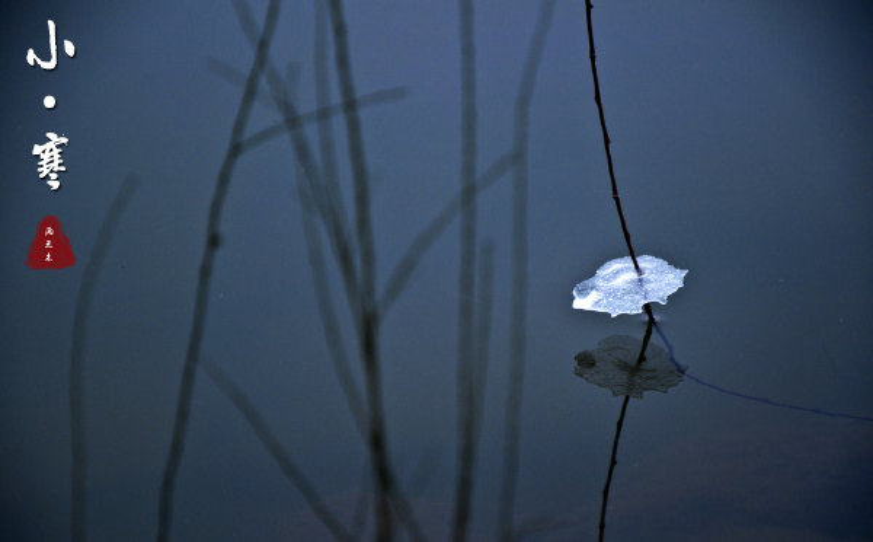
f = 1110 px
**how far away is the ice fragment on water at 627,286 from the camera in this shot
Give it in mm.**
I'd say 713 millimetres.

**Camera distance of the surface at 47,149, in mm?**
847 millimetres or so.

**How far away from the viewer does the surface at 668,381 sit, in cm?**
The camera is 66.5 centimetres from the surface at 668,381.

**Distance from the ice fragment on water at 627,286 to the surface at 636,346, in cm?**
My estimate is 4.6 centimetres.

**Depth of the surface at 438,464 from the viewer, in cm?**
63.6 centimetres.

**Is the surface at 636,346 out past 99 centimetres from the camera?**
no

